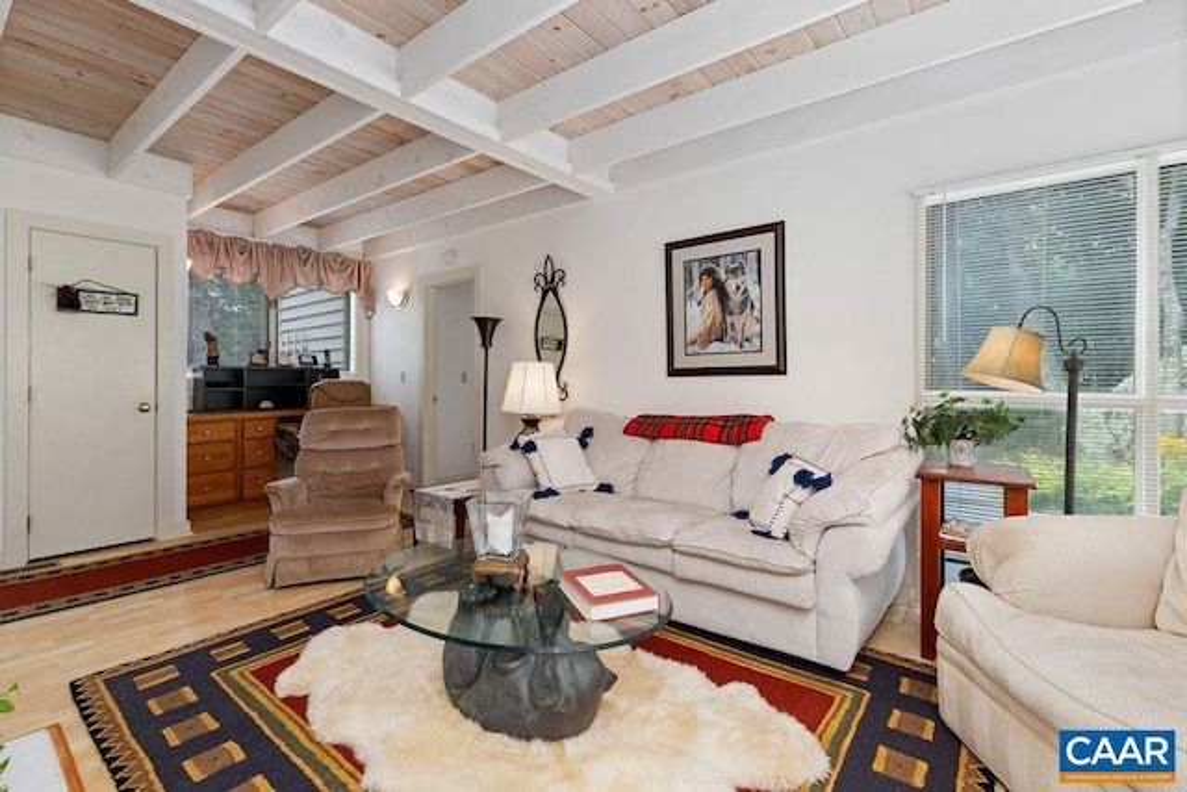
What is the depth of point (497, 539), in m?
2.020
